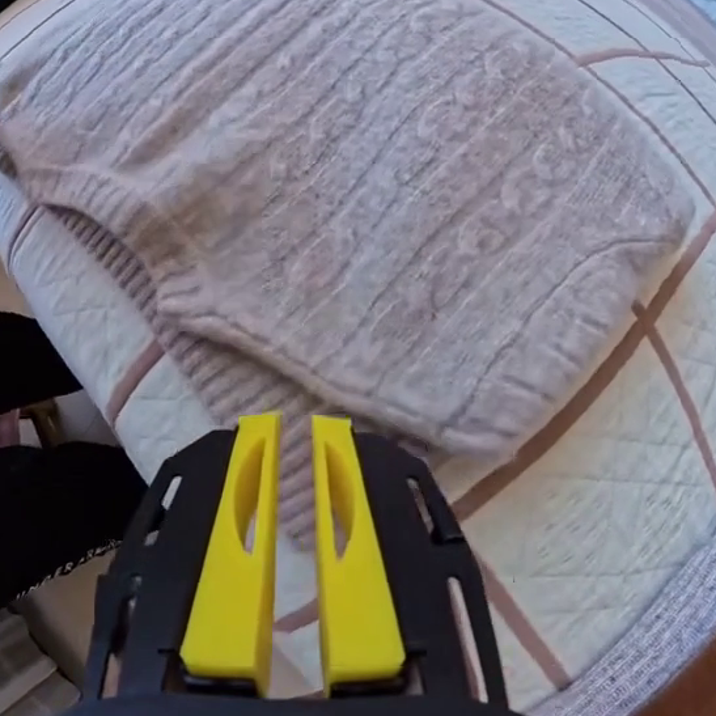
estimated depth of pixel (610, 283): 15.9 cm
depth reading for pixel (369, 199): 17.7 cm
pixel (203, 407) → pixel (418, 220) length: 13.8 cm
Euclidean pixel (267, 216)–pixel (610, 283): 16.6 cm
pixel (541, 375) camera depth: 15.6 cm
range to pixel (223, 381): 17.2 cm
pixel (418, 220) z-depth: 17.5 cm
